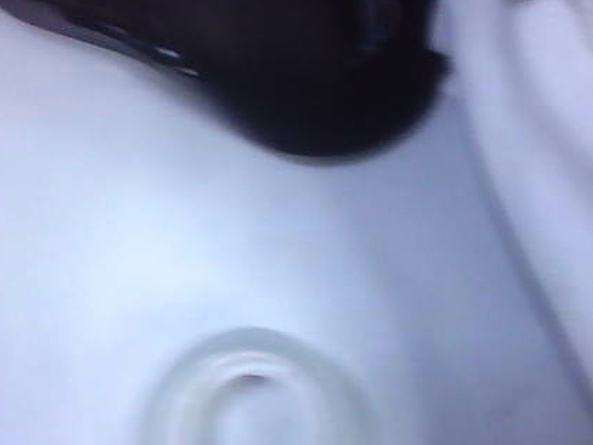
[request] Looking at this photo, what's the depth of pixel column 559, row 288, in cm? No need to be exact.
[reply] 13 centimetres.
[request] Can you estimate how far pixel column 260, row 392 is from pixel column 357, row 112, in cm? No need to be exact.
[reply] 7 centimetres.
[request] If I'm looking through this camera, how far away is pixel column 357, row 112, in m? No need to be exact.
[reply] 0.16 metres.
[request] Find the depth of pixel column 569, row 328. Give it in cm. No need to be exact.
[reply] 13 centimetres.
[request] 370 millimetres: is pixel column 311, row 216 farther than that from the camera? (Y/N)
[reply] N.
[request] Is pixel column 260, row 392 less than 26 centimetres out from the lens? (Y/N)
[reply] Y.
